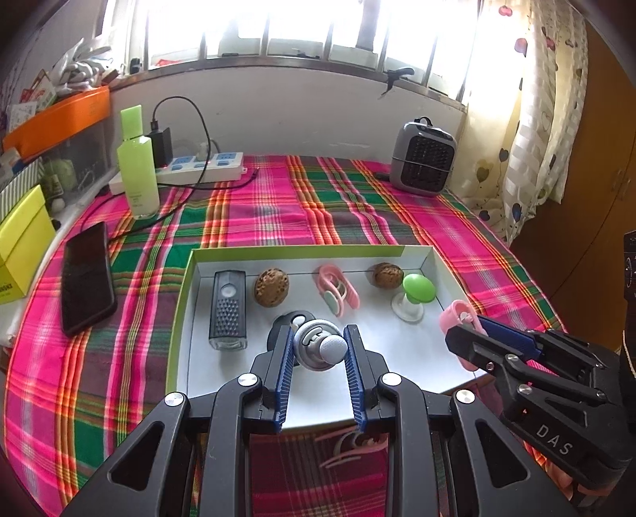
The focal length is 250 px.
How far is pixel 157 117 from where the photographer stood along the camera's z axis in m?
0.38

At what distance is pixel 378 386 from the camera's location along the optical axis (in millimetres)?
75

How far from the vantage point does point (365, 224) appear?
0.31m

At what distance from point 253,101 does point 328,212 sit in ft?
1.16

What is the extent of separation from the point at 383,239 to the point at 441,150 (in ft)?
0.74

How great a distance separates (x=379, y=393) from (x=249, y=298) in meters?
0.15

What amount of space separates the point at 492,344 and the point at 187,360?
199mm

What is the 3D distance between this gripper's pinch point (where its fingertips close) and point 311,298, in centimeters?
8.6

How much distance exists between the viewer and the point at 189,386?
0.465 ft

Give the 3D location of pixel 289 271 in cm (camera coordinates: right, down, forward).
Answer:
(-2.6, 0.1, 22.7)

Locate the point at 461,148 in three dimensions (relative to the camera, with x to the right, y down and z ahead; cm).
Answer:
(43.2, -36.5, 57.8)

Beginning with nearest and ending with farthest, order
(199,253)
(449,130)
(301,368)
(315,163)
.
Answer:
1. (301,368)
2. (199,253)
3. (315,163)
4. (449,130)

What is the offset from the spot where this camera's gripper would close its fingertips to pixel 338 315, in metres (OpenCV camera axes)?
(0.017, 0.003, 0.072)

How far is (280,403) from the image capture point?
0.07 metres

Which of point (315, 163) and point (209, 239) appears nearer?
point (209, 239)

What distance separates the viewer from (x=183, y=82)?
0.35 m

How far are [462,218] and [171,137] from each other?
643 millimetres

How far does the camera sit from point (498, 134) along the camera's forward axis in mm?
462

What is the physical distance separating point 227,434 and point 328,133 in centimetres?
60.6

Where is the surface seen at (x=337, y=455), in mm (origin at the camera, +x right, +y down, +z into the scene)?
(12, 112, 118)

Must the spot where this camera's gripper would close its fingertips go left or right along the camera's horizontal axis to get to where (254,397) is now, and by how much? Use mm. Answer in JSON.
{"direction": "left", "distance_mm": 21}

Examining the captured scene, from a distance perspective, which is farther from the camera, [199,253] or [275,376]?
[199,253]

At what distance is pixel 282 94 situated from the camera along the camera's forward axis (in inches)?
17.18

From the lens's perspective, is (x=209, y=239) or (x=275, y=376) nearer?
(x=275, y=376)

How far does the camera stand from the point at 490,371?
3.86 inches

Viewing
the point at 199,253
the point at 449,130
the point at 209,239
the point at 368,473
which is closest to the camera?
the point at 368,473

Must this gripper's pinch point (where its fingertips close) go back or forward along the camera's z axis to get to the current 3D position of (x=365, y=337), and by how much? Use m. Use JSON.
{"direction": "forward", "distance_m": 0.064}
